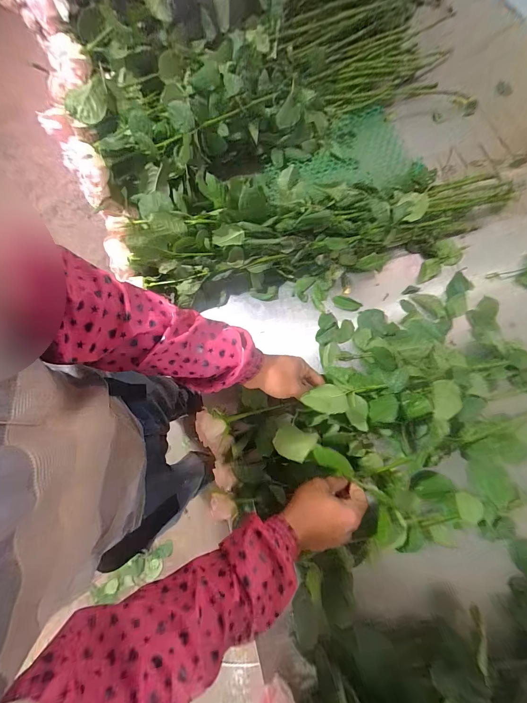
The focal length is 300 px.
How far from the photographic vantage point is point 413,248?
577 millimetres

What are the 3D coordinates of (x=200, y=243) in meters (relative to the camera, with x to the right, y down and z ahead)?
(-0.111, -0.188, 0.513)

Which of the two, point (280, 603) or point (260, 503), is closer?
point (280, 603)

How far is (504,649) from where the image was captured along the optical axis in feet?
1.334

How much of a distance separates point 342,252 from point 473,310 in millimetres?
252

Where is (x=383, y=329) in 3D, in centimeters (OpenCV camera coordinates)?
(21.1, -3.9, 53.4)

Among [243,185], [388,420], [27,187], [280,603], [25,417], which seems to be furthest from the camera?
[27,187]

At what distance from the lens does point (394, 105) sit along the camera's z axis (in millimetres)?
663

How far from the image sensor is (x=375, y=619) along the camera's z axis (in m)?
0.441

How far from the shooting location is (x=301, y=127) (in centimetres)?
63.1

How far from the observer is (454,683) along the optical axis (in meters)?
0.373

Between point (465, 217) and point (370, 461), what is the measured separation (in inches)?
19.43

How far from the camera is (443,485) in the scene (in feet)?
1.510

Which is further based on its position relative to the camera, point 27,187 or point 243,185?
point 27,187

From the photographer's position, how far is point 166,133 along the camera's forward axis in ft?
1.792

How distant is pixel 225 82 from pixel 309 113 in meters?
0.189

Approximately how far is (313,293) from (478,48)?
0.697m

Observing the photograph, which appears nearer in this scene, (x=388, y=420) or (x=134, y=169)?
(x=388, y=420)

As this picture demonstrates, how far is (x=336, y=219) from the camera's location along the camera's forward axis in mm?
523

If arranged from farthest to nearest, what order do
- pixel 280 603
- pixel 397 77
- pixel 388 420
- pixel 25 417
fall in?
1. pixel 397 77
2. pixel 388 420
3. pixel 280 603
4. pixel 25 417

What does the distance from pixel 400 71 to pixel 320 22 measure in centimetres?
20.3

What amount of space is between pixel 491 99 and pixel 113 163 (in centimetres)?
82.0

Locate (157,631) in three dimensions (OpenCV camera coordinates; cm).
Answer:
(-9.8, 25.5, 27.3)
